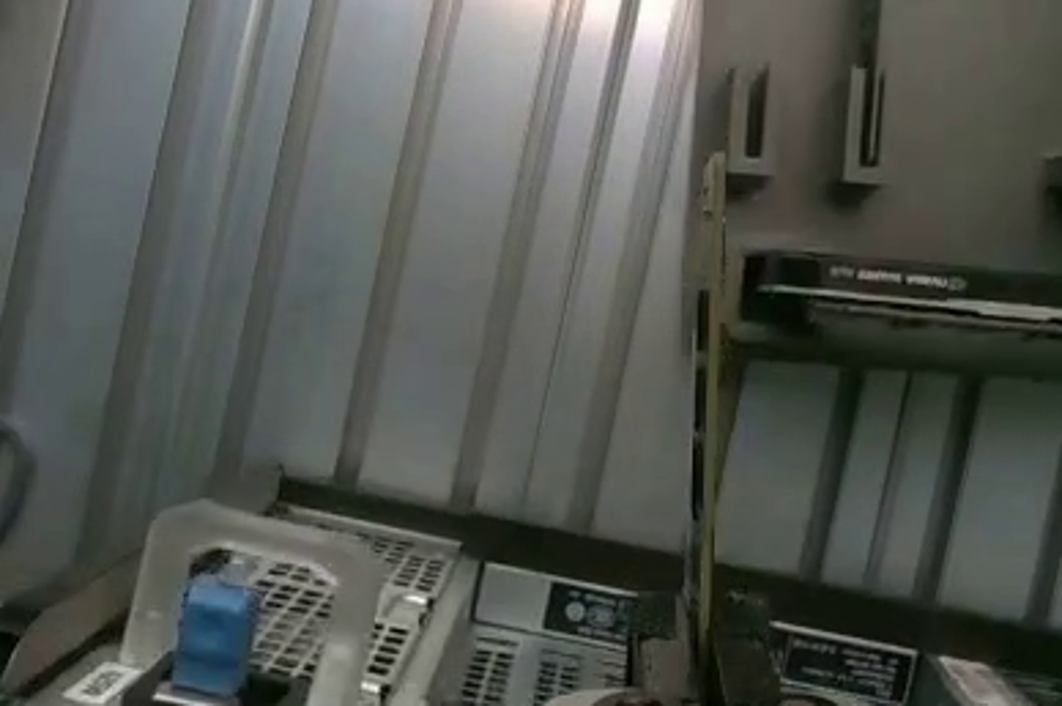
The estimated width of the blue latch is 1.4 cm.
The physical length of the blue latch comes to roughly 2.1 cm.
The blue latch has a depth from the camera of 19.7 cm.
